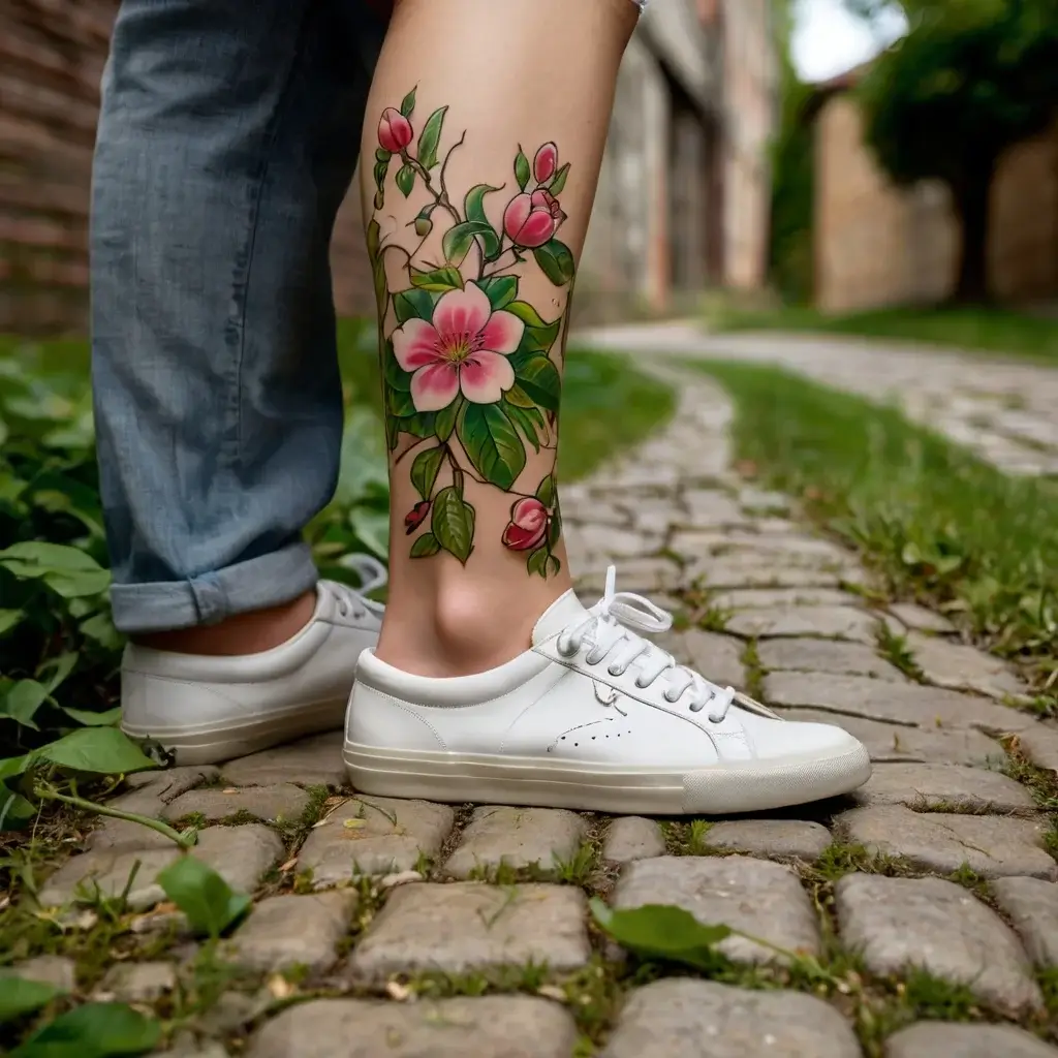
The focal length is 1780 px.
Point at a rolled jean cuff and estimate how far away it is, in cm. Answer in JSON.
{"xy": [214, 592], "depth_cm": 101.3}
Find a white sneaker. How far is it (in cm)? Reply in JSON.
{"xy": [589, 729], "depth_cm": 95.4}
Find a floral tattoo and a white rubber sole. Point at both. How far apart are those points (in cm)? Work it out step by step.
Floral tattoo: pixel (469, 339), depth ≈ 94.6 cm
White rubber sole: pixel (604, 783), depth ≈ 95.0 cm
Offset in the image plane ≈ 24.8 cm
Depth offset = 95.0 - 94.6 = 0.4 cm
Distance = sqrt(offset in the image plane^2 + depth offset^2) = sqrt(24.8^2 + 0.4^2) = 24.8 cm
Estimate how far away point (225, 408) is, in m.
1.038
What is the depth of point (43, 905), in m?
0.853
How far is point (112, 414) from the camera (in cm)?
102.3
